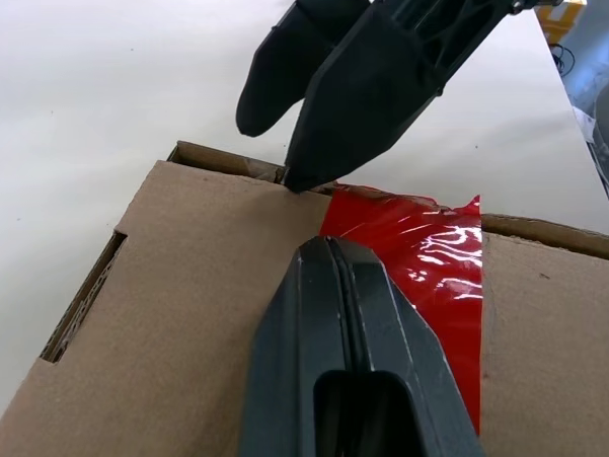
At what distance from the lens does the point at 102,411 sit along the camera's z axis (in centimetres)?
7.7

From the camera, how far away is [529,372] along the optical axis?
0.089 metres

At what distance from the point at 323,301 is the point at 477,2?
0.076 metres

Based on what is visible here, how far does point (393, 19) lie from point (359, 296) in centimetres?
6.6

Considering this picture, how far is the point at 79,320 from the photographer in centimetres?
8.6

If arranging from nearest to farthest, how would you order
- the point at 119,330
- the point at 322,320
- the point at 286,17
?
1. the point at 322,320
2. the point at 119,330
3. the point at 286,17

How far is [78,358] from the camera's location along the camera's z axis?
0.082 m

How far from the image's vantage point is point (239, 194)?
0.365ft

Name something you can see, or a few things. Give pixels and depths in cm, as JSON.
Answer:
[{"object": "red tape", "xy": [422, 275], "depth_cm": 9.8}]

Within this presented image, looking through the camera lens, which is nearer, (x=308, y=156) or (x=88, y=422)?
(x=88, y=422)

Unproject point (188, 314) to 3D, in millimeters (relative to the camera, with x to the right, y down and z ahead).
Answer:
(-26, 20, 90)

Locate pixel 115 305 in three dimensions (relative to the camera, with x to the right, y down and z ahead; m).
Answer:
(-0.043, 0.018, 0.090)

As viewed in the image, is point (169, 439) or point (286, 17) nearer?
point (169, 439)

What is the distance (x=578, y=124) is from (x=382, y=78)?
0.214 meters

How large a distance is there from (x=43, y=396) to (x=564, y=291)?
0.120 metres

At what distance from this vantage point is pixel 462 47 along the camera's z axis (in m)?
0.095

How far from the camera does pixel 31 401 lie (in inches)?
2.99

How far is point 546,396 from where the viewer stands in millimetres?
85
